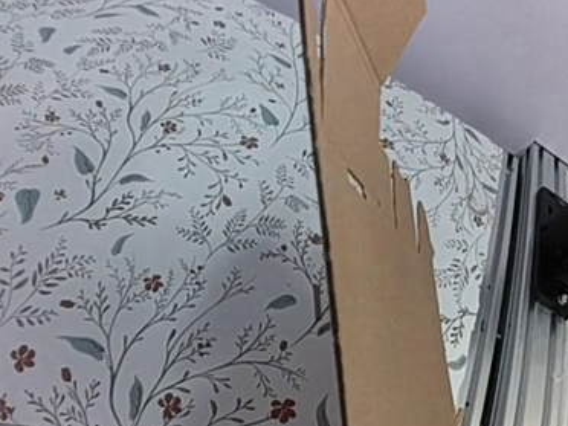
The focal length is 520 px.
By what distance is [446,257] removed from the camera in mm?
472

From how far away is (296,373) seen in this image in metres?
0.344

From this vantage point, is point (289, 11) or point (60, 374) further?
point (289, 11)

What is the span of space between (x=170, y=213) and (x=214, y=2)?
361 mm

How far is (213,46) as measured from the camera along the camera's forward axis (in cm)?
56.6

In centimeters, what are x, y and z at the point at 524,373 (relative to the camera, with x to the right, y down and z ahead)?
(21.0, 14.3, 41.0)

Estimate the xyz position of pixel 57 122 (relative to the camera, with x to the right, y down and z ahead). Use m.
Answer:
(-0.196, -0.076, 0.416)

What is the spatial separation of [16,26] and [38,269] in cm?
29.8

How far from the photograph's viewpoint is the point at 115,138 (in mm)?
428

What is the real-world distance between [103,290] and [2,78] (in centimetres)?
24.0

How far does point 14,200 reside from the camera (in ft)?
1.161

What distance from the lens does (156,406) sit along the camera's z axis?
29.8 centimetres

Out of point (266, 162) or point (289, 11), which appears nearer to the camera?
point (266, 162)

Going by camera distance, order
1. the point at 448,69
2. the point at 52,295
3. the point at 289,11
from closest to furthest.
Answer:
1. the point at 52,295
2. the point at 448,69
3. the point at 289,11

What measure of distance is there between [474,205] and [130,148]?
35.9 cm

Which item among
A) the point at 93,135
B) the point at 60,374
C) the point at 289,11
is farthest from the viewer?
the point at 289,11

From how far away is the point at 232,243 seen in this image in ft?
1.312

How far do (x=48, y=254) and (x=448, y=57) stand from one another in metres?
0.570

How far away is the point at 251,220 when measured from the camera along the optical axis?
0.421 metres

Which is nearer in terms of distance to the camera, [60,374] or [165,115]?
[60,374]

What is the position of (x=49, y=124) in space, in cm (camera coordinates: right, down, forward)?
(-20.1, -7.5, 41.2)

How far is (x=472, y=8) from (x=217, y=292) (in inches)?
19.92

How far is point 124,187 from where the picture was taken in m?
0.399
